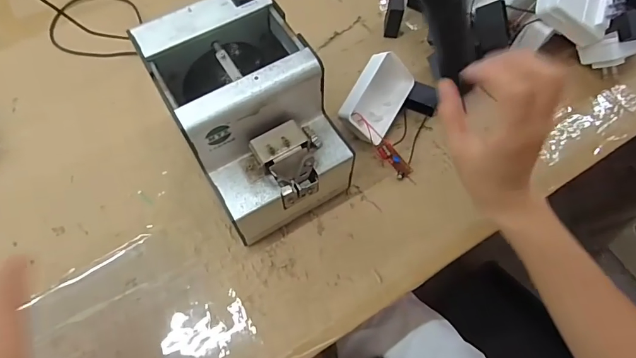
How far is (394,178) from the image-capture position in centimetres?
44.8

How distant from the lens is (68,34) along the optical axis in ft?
1.761

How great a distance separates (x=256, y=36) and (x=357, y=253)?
0.229 metres

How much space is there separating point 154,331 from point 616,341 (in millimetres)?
407

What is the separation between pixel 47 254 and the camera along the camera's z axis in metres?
0.412

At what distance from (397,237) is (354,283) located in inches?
2.44

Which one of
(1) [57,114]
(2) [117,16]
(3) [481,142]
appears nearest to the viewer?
(3) [481,142]

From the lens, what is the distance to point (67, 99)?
496 millimetres

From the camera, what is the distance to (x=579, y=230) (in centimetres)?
121.7

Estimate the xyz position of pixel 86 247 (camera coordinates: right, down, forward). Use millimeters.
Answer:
(-234, 69, 420)

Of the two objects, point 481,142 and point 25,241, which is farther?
point 25,241

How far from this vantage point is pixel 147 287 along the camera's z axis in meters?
0.402

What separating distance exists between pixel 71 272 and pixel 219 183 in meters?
0.187

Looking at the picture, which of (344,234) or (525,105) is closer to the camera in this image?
(525,105)

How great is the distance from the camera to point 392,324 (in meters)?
0.537

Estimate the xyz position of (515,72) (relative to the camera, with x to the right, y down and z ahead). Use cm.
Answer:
(14.0, -7.5, 29.4)

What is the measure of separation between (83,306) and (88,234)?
7.3cm

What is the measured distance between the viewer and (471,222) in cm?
39.4

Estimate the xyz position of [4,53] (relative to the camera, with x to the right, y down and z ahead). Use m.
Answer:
(-0.396, -0.158, 0.525)

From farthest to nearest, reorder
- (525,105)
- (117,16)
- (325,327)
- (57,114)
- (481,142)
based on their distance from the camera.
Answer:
(117,16) > (57,114) > (325,327) > (481,142) > (525,105)

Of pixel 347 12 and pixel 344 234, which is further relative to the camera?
pixel 347 12

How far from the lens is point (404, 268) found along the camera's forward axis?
40.5 centimetres

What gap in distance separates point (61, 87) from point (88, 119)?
0.066m
